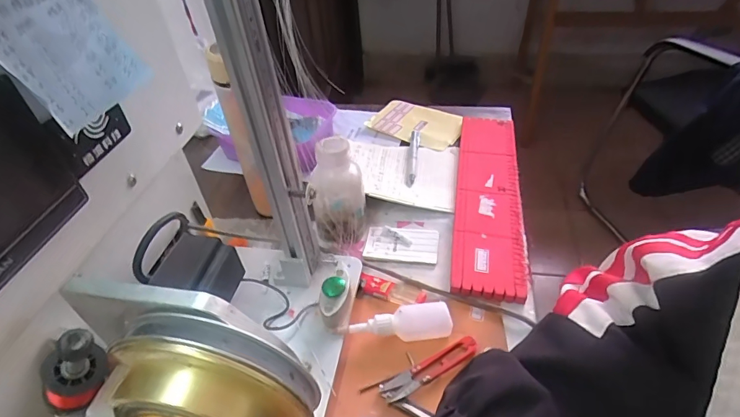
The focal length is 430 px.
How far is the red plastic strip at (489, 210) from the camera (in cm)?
56.7
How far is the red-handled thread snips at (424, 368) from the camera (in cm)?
40.3
